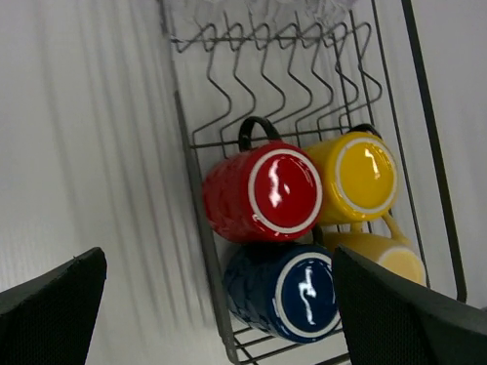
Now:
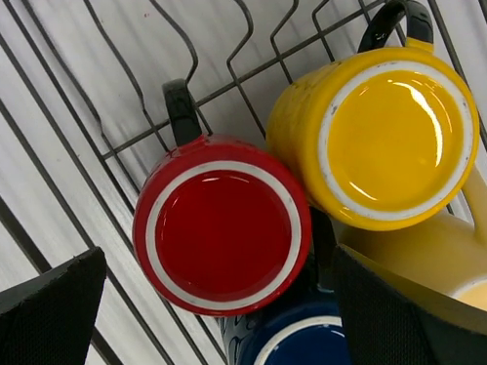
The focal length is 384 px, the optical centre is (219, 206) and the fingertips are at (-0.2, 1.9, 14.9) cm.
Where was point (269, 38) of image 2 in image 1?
[295, 122]
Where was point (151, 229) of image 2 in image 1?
[254, 172]
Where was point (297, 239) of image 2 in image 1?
[318, 205]
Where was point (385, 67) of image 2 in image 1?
[365, 139]
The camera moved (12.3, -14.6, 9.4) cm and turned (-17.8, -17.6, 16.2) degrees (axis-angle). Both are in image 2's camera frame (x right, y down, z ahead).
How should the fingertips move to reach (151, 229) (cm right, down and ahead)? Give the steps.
Match in image 1: (254, 172)
Lens distortion: small
With the camera's turn undone = (254, 172) rotated by (17.8, 17.6, -16.2) degrees = (357, 8)
Disparity in y = 8 − 229 = -221 px
Pixels from centre = 8 − 206 = -198 px
Depth = (focal length × move down − pixels from centre × move ahead) ÷ disparity = (384 × (-14.6) − (-198) × 9.4) ÷ (-221) = (-5606.4 − (-1861.2)) ÷ (-221) = -3745.2 ÷ (-221) = 16.9 cm
Right of the camera = (x − centre x) × depth ÷ focal length = (151 − 219) × 16.9 ÷ 384 = -3.0 cm
Down from the camera = (y − centre y) × depth ÷ focal length = (229 − 206) × 16.9 ÷ 384 = 1.0 cm
Offset = (right, down, depth) − fingertips = (-3.0, 1.0, 16.9) − (-0.2, 1.9, 14.9) = (-2.8, -0.9, 2.0) cm
Would the fingertips close on that exact spot? no
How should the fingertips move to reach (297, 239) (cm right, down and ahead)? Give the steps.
Match in image 1: (318, 205)
Lens distortion: small
With the camera's turn undone = (318, 205) rotated by (17.8, 17.6, -16.2) degrees = (447, 19)
Disparity in y = 19 − 239 = -220 px
Pixels from centre = 19 − 206 = -187 px
Depth = (focal length × move down − pixels from centre × move ahead) ÷ disparity = (384 × (-14.6) − (-187) × 9.4) ÷ (-220) = (-5606.4 − (-1757.8)) ÷ (-220) = -3848.6 ÷ (-220) = 17.5 cm
Right of the camera = (x − centre x) × depth ÷ focal length = (297 − 219) × 17.5 ÷ 384 = 3.6 cm
Down from the camera = (y − centre y) × depth ÷ focal length = (239 − 206) × 17.5 ÷ 384 = 1.5 cm
Offset = (right, down, depth) − fingertips = (3.6, 1.5, 17.5) − (-0.2, 1.9, 14.9) = (3.8, -0.4, 2.6) cm
Would the fingertips close on that exact spot? no
